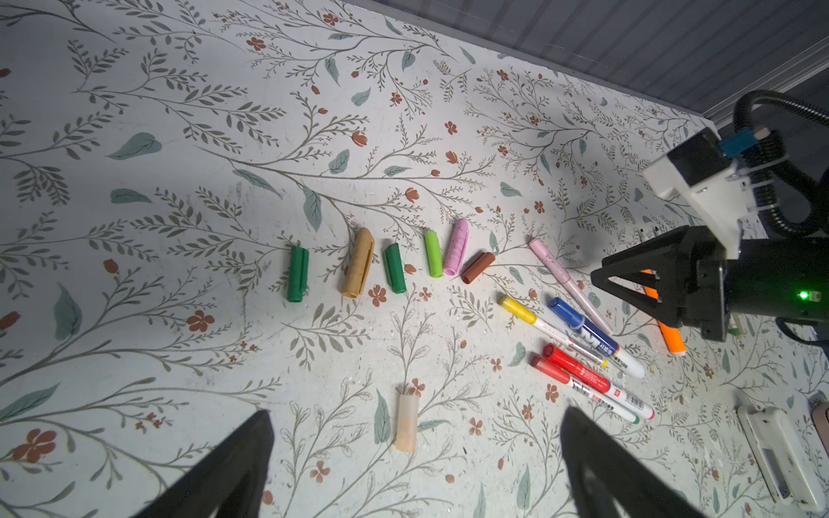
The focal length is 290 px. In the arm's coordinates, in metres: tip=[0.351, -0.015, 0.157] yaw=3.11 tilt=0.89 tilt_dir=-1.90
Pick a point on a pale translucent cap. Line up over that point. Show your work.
Pale translucent cap: pixel (406, 421)
Going straight down, the gripper lands at: (346, 402)
Error right in the image ≈ 0.045 m
Error up in the image ≈ -0.014 m
Image right, in the arm's axes = (cos(yaw), sin(yaw)) = (cos(3.11), sin(3.11)) = (-1.000, 0.032)
Image up, in the arm's axes = (-sin(yaw), cos(yaw)) = (-0.032, -1.000)
Move = error right × image right + error up × image up = 0.045 × (-1.000, 0.032) + (-0.014) × (-0.032, -1.000) = (-0.045, 0.015) m
New position = tip + move = (0.351, -0.015) + (-0.045, 0.015) = (0.306, 0.000) m
Distance to move = √((-0.045)² + 0.015²) = 0.047 m
Lined up before the move (within 0.02 m)? 0.047 ≥ 0.02, so no
